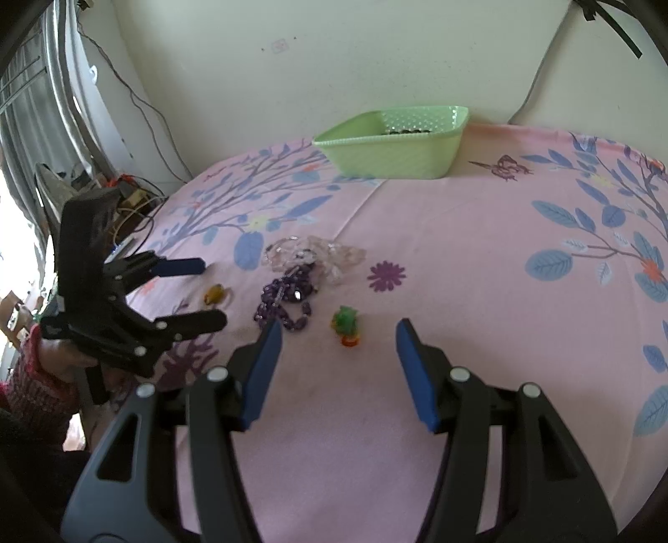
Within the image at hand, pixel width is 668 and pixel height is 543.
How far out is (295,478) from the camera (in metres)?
0.092

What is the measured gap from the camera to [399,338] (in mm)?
112

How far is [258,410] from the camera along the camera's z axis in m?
0.070

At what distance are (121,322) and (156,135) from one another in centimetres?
81.3

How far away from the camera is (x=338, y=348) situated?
14.0 cm

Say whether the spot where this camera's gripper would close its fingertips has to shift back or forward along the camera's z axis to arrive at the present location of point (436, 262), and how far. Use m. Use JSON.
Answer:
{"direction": "forward", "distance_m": 0.033}

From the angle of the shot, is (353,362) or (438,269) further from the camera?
(438,269)

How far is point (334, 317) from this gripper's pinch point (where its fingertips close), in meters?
0.019

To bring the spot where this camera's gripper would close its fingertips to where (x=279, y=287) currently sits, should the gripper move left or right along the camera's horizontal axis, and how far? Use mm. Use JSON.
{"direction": "left", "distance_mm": 43}

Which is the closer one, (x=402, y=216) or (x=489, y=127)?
(x=402, y=216)

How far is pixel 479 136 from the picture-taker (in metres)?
0.295

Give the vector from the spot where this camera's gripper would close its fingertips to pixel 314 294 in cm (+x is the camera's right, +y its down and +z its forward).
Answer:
(-1.8, -1.5, 4.6)

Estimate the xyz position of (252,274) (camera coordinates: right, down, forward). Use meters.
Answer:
(-0.074, 0.009, 0.215)

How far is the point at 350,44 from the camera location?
0.949ft

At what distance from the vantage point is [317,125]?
0.440m

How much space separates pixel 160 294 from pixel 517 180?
40.9 cm

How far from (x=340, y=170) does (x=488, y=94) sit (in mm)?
246

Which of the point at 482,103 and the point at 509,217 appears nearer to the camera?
the point at 509,217

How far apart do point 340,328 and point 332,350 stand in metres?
0.014

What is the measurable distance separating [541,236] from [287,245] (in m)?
0.212

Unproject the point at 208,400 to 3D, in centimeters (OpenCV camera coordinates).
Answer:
(-3.7, 3.9, 5.9)

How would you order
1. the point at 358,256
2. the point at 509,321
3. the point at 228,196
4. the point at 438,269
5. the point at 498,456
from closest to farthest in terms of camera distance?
the point at 498,456 < the point at 509,321 < the point at 438,269 < the point at 358,256 < the point at 228,196

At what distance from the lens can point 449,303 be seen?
5.42 inches

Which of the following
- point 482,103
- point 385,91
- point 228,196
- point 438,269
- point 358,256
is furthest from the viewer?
point 228,196

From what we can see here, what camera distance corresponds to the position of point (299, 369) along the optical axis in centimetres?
13.8

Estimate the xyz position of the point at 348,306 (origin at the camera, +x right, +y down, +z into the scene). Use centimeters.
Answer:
(0.6, 2.6, 15.9)

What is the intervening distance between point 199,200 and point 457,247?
0.467 m
